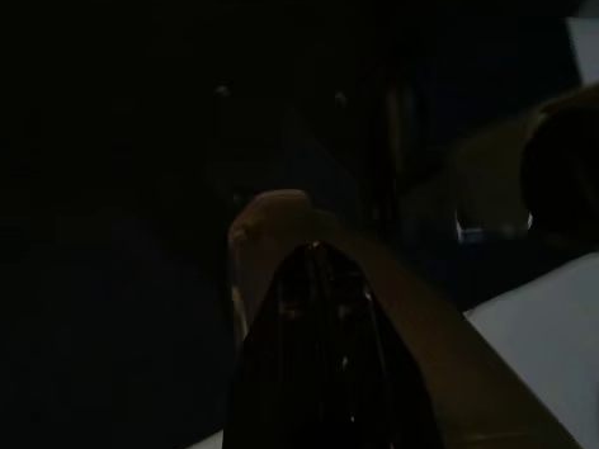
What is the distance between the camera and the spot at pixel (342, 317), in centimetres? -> The camera is 8.5 cm from the spot at pixel (342, 317).
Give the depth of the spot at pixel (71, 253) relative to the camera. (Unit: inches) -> 16.8 in.
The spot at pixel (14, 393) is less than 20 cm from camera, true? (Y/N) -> N
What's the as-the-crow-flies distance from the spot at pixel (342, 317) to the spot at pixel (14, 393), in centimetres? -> Around 42.9 cm.
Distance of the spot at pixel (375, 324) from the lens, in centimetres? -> Depth: 8.5 cm.
